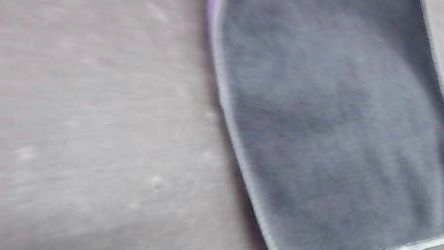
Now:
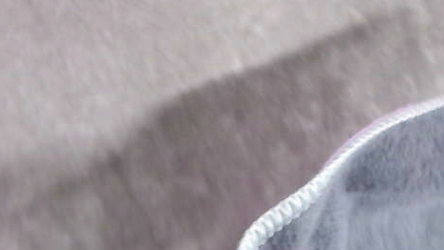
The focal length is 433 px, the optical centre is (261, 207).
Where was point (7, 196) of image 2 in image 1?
[166, 0]
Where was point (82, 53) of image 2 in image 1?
out of view
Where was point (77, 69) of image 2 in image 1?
out of view
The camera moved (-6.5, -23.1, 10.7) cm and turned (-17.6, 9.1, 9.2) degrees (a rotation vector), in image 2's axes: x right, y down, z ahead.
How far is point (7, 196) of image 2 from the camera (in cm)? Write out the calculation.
Same point in image 1: (166, 0)
Lens distortion: small
Corrected for the turn = (166, 0) rotated by (17.6, -9.1, -9.2) degrees = (2, -189)
Disparity in y = -189 - 196 = -385 px
Pixels from centre = -189 - 207 = -396 px
Depth = (focal length × move down - pixels from centre × move ahead) / disparity = (433 × (-23.1) - (-396) × 10.7) / (-385) = (-10002.3 - (-4237.2)) / (-385) = -5765.1 / (-385) = 15.0 cm
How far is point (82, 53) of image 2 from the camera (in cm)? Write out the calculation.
Same point in image 1: out of view, so can't triangulate
Depth by eye ≈ 16.7 cm
